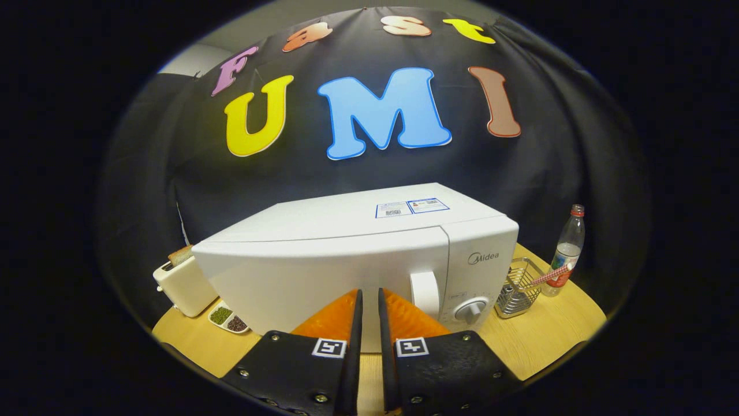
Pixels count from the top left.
**Which is the closer of the two, the spot at pixel (247,292) or the spot at pixel (267,115)?**
In the depth comparison of the spot at pixel (247,292) and the spot at pixel (267,115), the closer one is the spot at pixel (247,292).

**The white microwave at (358,254) — depth in mm?**
The white microwave at (358,254) has a depth from the camera of 131mm.

**Tell me if the round dial at (471,311) is beyond 350mm from the camera.**
no

**Is the spot at pixel (297,119) less than 270mm away from where the picture was taken?**
no

**How much is the distance from the white microwave at (358,254) to the spot at pixel (385,164) in mm?**
Straight-line distance, the white microwave at (358,254) to the spot at pixel (385,164): 385mm.

**What's the straight distance from the round dial at (471,311) over to the spot at pixel (297,119) in mm?**
The distance of the round dial at (471,311) from the spot at pixel (297,119) is about 615mm.

**I need to know: is the spot at pixel (480,118) nearer the camera than the spot at pixel (283,274) is?**
no

**Range to the spot at pixel (385,164) in mm?**
Looking through the camera, the spot at pixel (385,164) is about 469mm away.

